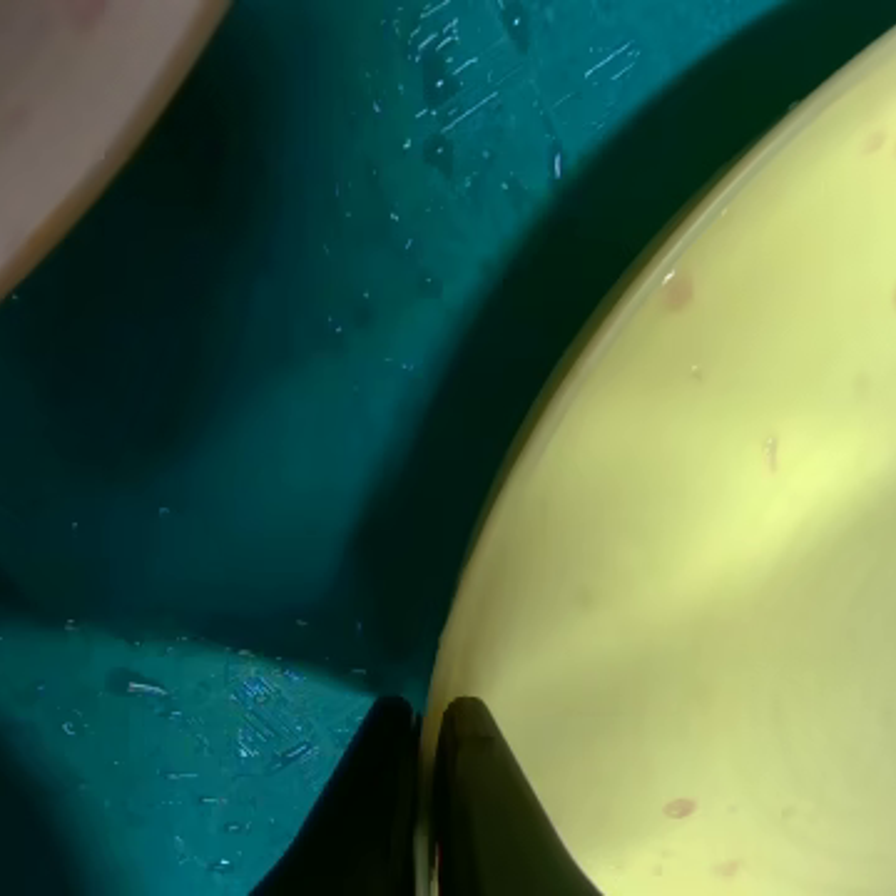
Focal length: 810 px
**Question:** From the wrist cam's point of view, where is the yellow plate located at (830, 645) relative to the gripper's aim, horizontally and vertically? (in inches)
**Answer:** 2.2in right, then 0.0in up

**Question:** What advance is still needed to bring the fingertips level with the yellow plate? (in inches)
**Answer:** about 0.6in

